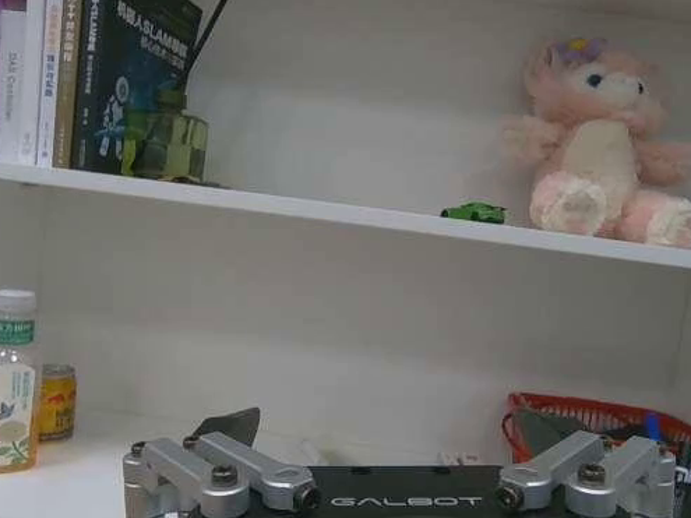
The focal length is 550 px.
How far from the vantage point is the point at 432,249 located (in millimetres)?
810

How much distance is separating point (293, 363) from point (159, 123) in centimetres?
38.3

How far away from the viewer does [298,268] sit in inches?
32.33

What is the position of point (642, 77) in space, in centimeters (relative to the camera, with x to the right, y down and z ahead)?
(37.9, -23.1, 70.0)

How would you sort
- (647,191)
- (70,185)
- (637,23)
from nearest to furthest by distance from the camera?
(70,185), (647,191), (637,23)

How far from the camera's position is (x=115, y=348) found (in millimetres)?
841

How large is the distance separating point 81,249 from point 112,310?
0.102 metres

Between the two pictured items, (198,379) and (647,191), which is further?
(198,379)

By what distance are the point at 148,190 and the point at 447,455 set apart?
1.765ft

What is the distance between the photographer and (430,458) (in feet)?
2.613

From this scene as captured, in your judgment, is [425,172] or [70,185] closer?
[70,185]

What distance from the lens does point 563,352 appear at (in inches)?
31.81

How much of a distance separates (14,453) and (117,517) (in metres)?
0.155

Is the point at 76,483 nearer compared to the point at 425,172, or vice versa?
the point at 76,483

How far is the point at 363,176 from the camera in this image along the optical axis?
809mm

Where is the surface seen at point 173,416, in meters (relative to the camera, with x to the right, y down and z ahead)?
(-0.264, 0.243, 0.839)

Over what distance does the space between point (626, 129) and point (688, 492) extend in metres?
0.429

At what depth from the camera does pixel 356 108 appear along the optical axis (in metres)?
0.806

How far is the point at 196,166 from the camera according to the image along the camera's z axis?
709 millimetres

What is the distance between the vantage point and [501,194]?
79.9cm

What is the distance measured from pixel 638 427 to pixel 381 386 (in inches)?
14.98

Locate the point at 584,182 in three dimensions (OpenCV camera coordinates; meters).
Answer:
(0.256, -0.082, 0.587)

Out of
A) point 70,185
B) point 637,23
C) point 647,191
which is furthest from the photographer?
point 637,23
